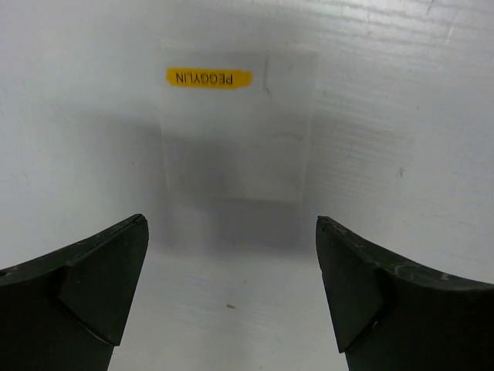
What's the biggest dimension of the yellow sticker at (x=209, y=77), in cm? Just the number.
4.4
